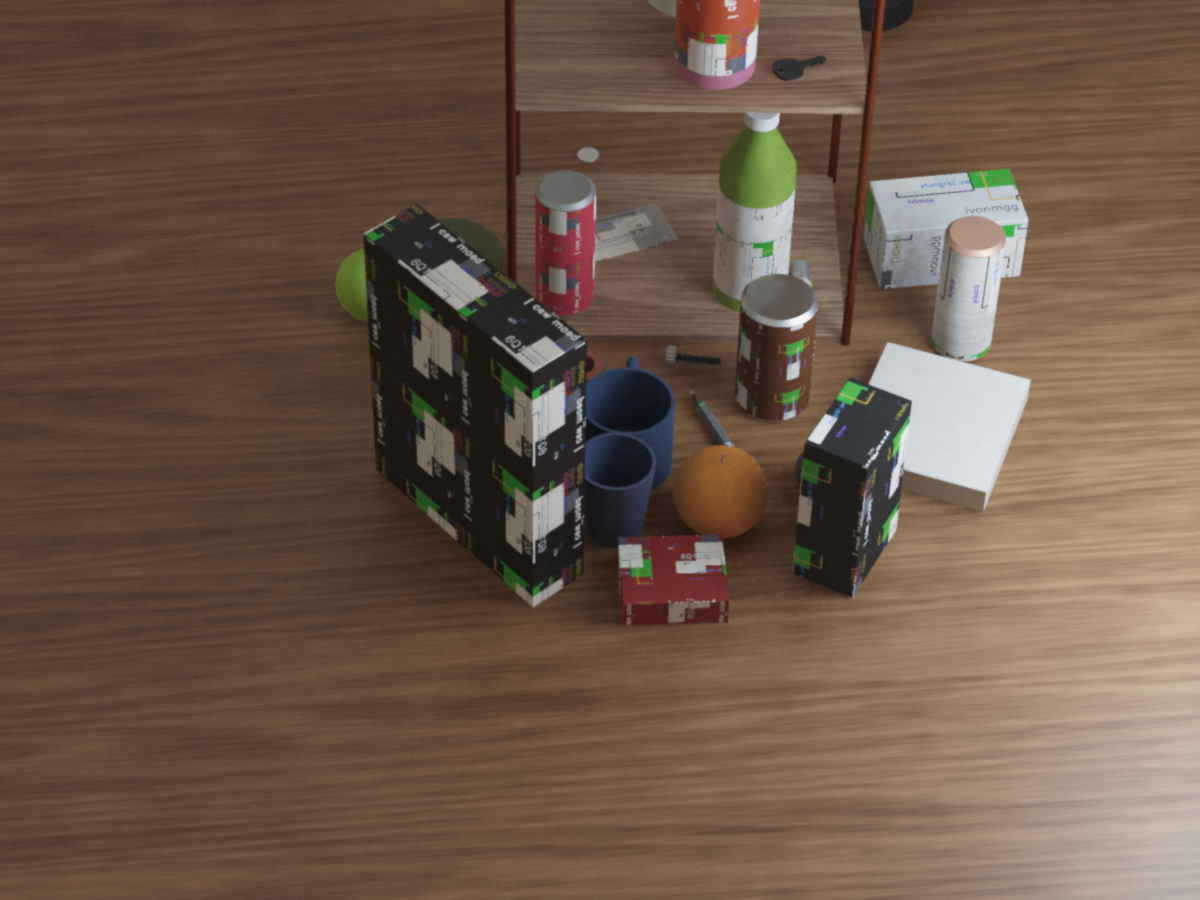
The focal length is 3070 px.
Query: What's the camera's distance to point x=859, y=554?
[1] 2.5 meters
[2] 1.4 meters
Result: 1
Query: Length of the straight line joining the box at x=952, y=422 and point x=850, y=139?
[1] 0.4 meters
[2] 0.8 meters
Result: 1
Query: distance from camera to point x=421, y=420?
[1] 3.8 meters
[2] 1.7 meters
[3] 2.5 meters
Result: 3
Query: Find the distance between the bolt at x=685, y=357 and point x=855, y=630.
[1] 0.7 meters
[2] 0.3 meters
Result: 2
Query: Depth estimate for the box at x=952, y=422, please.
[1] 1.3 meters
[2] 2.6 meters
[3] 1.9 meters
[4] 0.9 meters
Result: 2
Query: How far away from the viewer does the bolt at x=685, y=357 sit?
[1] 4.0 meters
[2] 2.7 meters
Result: 2
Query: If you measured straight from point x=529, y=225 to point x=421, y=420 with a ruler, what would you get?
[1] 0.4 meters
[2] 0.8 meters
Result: 1
